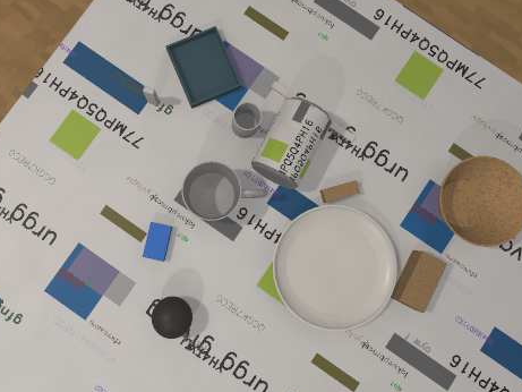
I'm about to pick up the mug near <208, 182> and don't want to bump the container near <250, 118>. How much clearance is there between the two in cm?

5.8

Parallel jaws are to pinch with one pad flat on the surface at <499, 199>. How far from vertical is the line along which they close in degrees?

63

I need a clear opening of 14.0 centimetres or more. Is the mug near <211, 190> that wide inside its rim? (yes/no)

No.

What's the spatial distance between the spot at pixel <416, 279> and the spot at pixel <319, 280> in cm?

13.1

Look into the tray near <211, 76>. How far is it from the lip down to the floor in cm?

1.1

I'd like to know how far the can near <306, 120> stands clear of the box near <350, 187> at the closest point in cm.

3.9

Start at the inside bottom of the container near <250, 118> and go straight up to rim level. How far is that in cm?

5.0

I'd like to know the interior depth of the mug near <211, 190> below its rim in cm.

7.0

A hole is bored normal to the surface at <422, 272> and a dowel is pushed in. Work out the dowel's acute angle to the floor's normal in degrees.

0

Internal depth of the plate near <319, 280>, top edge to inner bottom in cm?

1.4

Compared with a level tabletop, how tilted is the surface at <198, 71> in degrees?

0

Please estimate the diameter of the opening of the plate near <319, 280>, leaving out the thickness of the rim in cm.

17.4

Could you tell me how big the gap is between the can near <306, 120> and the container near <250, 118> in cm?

1.5

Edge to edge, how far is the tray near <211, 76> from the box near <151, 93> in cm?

4.0

